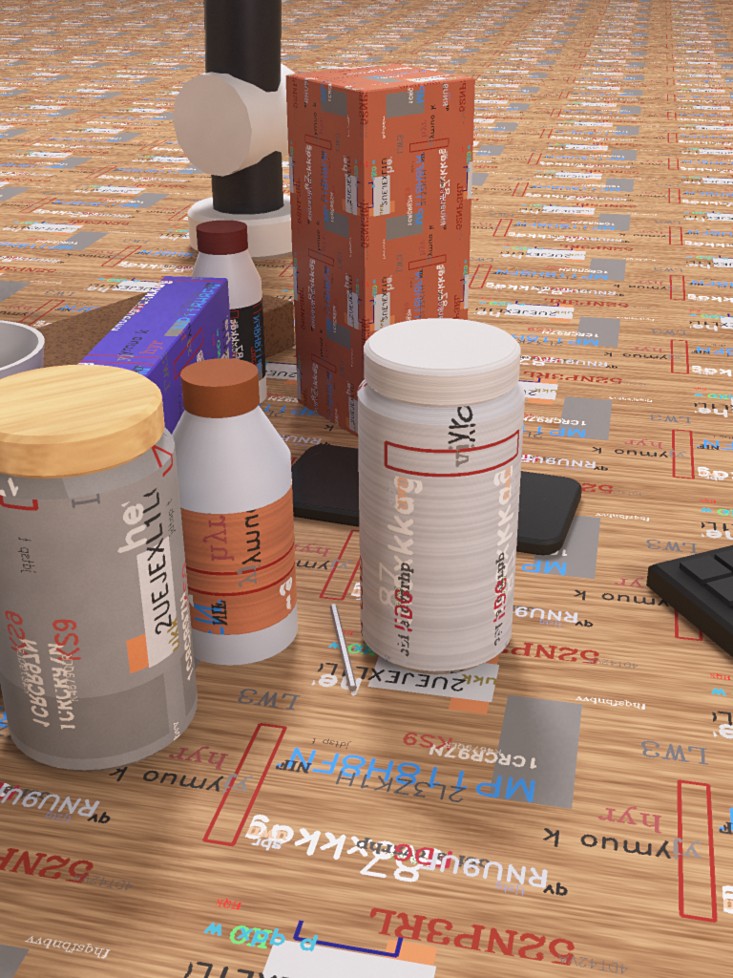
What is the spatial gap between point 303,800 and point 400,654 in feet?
0.27

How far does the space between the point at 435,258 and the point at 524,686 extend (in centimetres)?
28.1

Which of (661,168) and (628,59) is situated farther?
(628,59)

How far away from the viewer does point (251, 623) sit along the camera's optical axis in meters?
0.49

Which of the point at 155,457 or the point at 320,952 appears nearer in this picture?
the point at 320,952

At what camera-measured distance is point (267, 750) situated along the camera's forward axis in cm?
44.5

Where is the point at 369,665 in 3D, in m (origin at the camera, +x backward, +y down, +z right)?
(-0.493, 0.073, 0.001)

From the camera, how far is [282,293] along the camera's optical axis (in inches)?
36.99

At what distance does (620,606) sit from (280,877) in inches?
8.43

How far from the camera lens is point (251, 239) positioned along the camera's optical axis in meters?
1.01

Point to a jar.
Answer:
[439, 492]

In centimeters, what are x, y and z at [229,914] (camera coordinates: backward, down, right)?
(-37.5, 13.4, -4.3)

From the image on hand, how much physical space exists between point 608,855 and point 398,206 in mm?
371

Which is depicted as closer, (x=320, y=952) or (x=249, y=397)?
(x=320, y=952)

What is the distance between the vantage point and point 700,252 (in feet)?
3.39

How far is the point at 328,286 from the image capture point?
26.59 inches

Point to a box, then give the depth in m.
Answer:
(374, 215), 0.631 m

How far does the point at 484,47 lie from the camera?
231.9 cm

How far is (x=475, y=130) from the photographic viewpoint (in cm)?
154.8
